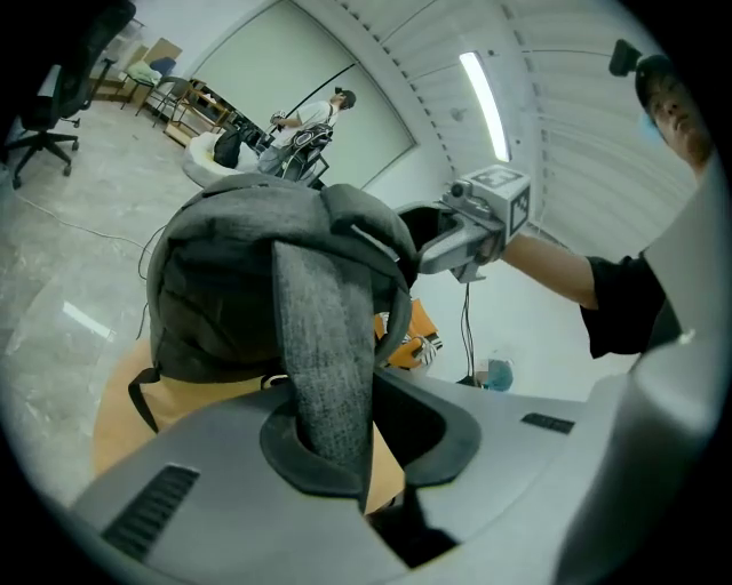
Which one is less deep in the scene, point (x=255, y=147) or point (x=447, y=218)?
point (x=447, y=218)

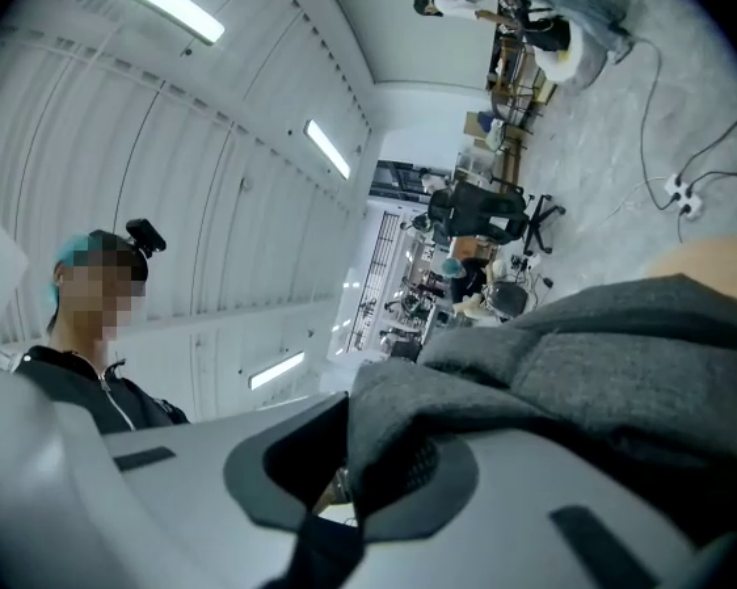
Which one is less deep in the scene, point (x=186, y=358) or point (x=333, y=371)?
point (x=186, y=358)

